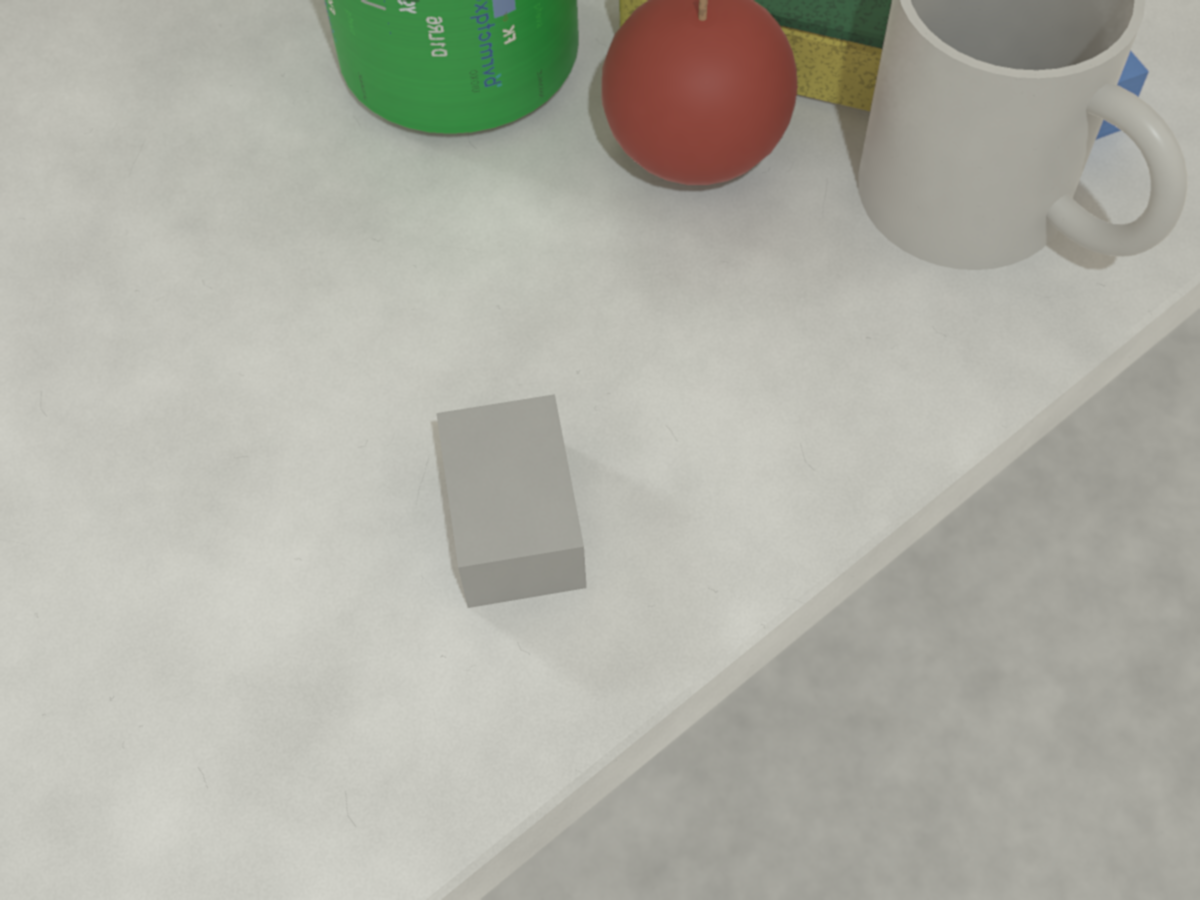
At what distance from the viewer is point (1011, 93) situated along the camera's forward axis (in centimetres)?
41.4

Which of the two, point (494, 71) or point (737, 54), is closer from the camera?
point (737, 54)

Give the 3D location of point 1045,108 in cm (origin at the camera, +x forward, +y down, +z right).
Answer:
(41.9, -9.7, 12.7)

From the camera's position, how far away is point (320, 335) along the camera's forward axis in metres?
0.475

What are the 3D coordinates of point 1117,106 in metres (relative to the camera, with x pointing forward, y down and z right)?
(0.418, -0.097, 0.147)

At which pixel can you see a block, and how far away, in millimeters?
[511, 501], 412 millimeters

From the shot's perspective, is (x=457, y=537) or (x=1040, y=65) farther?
(x=1040, y=65)

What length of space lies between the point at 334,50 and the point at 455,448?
196 millimetres

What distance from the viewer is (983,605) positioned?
4.256ft

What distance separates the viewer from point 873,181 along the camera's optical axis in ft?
1.582

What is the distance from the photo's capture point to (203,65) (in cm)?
53.7

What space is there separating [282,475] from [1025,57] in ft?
0.906

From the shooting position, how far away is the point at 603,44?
1.767 ft

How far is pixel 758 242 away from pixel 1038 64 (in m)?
0.108

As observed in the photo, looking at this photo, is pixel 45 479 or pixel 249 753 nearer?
pixel 249 753

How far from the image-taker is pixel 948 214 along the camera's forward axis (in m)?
0.463

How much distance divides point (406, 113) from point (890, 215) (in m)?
0.167

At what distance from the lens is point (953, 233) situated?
0.470 metres
